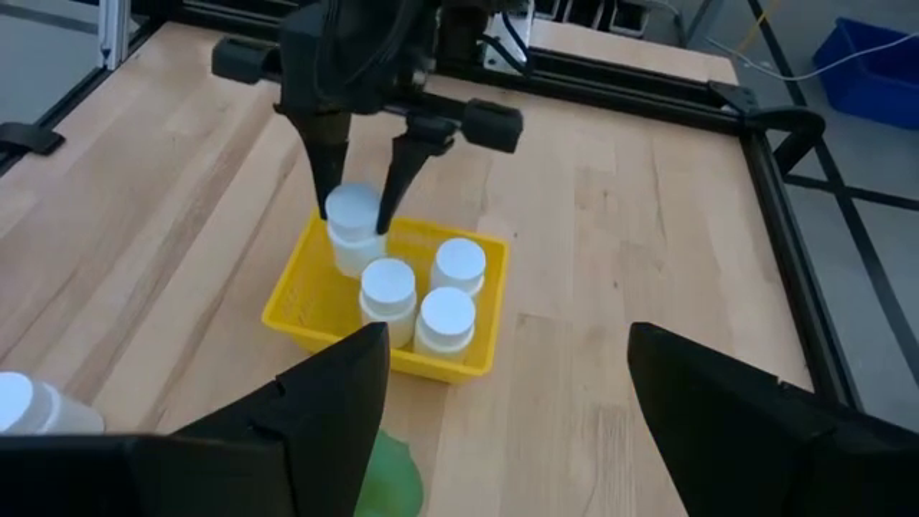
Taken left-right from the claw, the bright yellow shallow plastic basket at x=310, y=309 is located 5.0 inches to the left.
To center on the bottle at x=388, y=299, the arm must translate left.
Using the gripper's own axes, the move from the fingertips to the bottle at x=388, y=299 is 2.3 inches to the left, 2.9 inches down and 7.0 inches forward.
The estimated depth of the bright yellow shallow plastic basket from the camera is 14.2 inches.
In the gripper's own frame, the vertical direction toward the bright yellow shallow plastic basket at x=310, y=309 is down.
